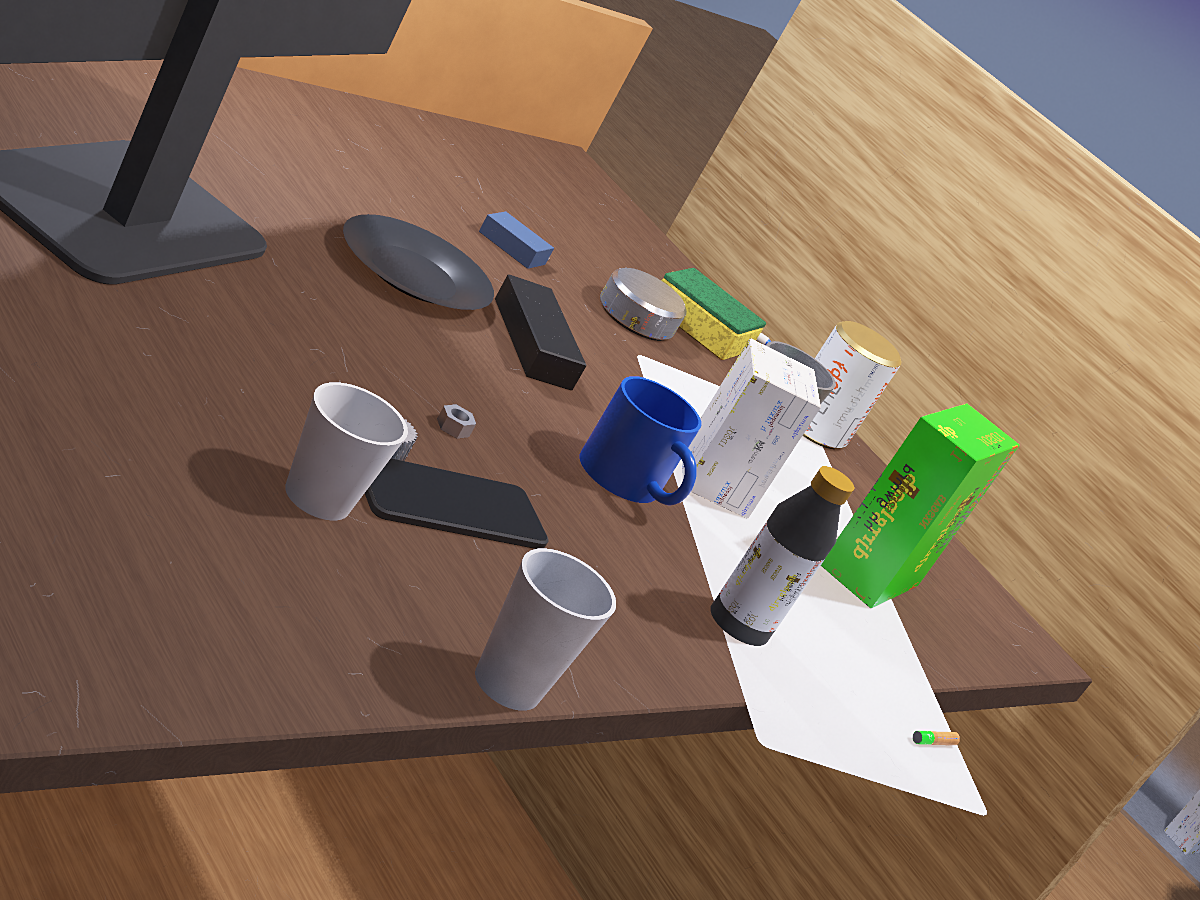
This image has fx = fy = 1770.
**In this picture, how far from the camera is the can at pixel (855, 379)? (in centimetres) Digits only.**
171

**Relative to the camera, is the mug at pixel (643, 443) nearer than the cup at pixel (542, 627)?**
nope

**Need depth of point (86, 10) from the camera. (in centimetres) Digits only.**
124

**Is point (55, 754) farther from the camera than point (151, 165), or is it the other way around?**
point (151, 165)

